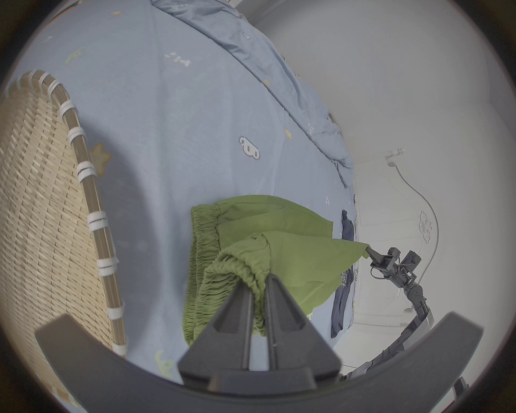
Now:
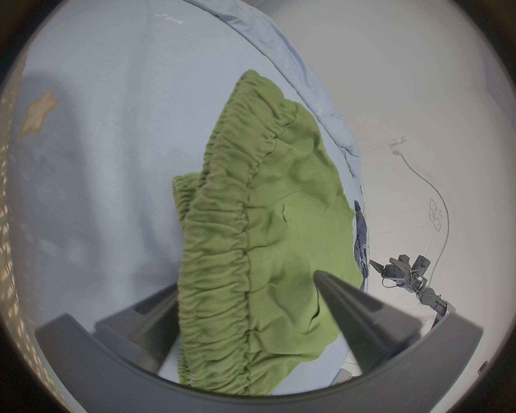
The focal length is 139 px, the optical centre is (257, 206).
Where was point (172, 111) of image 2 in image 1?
[188, 162]
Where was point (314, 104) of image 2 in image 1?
[306, 124]
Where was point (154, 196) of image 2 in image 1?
[182, 216]
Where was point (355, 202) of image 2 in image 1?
[343, 211]
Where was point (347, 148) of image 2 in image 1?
[340, 160]
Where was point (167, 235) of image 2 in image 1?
[189, 236]
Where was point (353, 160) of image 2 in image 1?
[345, 172]
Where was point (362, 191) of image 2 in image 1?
[355, 200]
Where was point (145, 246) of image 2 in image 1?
[178, 242]
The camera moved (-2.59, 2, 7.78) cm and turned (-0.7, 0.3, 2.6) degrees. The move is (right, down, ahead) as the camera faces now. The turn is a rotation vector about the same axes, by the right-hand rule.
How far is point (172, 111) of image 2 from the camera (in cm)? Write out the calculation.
Same point in image 1: (188, 162)
Lens distortion: too large to triangulate
Estimated depth ≈ 8.3 cm
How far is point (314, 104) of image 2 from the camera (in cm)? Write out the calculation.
Same point in image 1: (306, 124)
Lens distortion: too large to triangulate
Estimated depth ≈ 38.6 cm
